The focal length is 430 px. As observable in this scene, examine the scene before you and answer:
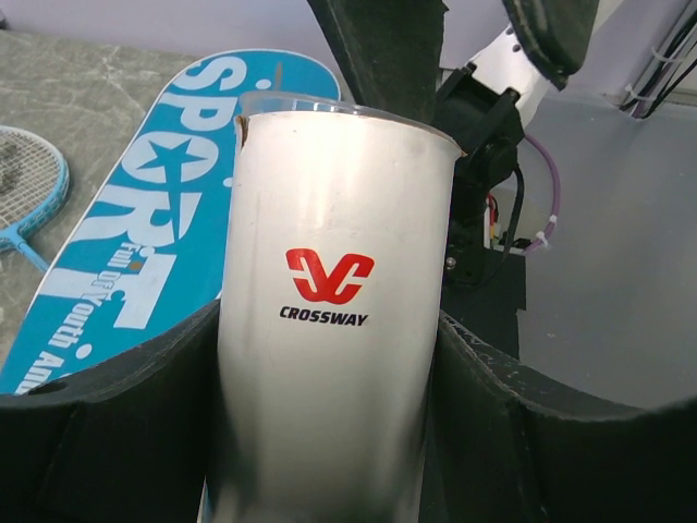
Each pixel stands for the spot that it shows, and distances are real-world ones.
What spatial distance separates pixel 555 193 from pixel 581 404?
0.487 metres

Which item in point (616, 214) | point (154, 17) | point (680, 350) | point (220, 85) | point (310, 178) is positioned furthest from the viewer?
point (154, 17)

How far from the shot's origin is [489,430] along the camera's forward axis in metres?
0.086

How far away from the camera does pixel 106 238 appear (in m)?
0.391

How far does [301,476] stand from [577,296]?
398 millimetres

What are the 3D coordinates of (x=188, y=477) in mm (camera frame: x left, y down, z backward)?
(41, 55, -108)

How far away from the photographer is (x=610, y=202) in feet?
1.626

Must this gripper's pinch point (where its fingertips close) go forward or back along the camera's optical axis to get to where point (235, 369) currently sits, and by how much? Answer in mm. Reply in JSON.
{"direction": "back", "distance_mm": 46}

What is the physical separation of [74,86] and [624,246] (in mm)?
739

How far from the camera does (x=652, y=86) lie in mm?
577

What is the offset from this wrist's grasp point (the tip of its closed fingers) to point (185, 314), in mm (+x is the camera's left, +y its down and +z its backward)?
(122, 22, -187)

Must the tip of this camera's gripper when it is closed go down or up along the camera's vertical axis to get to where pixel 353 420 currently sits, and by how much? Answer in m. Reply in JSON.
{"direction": "down", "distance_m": 0.018}

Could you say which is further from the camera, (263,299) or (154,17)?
(154,17)

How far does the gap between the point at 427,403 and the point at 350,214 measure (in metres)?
0.057

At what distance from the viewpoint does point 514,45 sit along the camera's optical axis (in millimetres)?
339

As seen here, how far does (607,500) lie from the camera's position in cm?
5.3

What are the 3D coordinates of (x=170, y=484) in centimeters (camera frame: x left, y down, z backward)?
(4.1, 5.1, -9.8)

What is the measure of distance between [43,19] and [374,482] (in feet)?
2.973

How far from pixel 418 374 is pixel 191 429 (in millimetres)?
60

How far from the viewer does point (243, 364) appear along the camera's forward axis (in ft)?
0.332

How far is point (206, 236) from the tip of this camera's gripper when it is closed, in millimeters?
284

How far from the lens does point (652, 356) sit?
0.382 meters

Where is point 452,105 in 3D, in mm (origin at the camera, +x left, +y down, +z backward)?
(-89, -134, -357)

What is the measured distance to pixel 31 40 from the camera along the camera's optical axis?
2.182ft

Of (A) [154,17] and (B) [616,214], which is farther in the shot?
(A) [154,17]

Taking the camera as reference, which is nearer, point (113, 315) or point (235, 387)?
point (235, 387)

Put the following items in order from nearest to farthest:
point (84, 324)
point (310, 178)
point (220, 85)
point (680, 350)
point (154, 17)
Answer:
point (310, 178) < point (84, 324) < point (680, 350) < point (220, 85) < point (154, 17)
